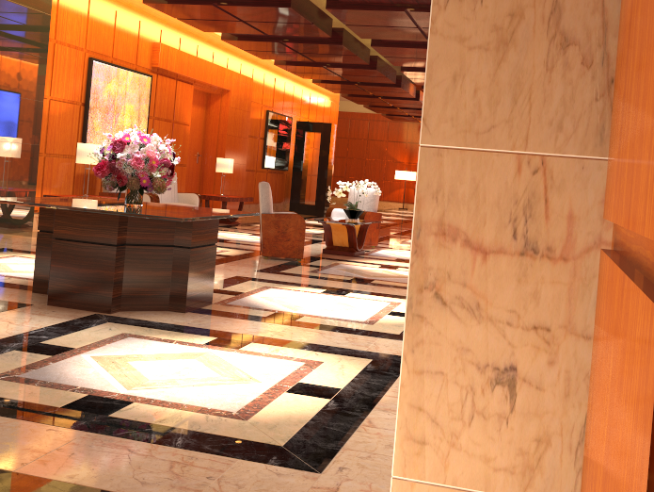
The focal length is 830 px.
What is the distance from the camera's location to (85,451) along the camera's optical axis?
326 centimetres

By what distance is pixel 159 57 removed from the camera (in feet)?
46.8

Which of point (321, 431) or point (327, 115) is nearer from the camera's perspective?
point (321, 431)

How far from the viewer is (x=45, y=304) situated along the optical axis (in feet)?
20.3

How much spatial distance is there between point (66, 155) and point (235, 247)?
9.57 ft

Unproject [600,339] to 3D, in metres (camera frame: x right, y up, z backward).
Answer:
(0.40, -0.14, -1.23)

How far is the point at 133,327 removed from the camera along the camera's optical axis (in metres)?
5.64

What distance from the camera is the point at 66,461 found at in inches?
124

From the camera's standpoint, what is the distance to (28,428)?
11.4 ft

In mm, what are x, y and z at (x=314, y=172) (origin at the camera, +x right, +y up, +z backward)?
(-371, 2213, -25181)

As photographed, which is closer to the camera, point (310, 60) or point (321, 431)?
point (321, 431)

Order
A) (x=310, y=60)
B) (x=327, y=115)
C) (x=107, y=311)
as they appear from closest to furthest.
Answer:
(x=107, y=311) < (x=310, y=60) < (x=327, y=115)

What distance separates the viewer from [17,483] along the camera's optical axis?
9.51ft

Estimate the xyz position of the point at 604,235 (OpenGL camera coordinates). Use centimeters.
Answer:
(47, 2, -142)

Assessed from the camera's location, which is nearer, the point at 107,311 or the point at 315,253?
the point at 107,311

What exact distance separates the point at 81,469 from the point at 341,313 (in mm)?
3993

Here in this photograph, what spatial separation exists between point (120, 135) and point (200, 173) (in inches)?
449

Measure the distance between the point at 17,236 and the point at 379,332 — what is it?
250 inches

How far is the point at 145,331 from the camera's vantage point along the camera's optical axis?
5.56 meters

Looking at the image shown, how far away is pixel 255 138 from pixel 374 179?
14.2 m

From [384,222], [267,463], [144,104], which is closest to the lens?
[267,463]

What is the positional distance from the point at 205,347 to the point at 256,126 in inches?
590

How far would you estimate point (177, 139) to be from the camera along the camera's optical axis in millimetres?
15682
